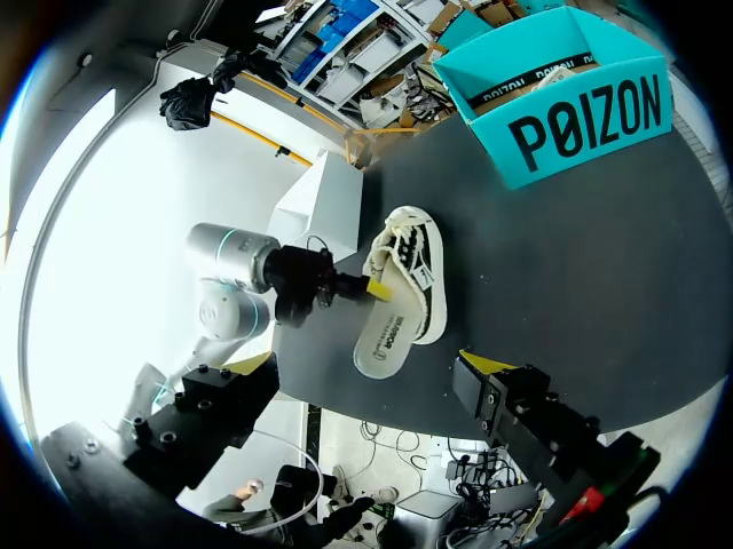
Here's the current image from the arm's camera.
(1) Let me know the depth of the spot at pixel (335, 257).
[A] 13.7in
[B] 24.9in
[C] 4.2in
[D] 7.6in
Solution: B
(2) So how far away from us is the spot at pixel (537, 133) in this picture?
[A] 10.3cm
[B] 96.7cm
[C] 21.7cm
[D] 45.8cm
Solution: C
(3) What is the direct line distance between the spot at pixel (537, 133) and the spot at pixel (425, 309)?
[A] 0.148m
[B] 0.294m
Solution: B
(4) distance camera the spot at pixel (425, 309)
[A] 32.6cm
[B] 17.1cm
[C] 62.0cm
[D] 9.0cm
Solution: A
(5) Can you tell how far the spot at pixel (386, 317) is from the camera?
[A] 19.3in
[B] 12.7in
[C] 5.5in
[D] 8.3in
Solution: B
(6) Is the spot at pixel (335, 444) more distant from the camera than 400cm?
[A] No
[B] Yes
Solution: A
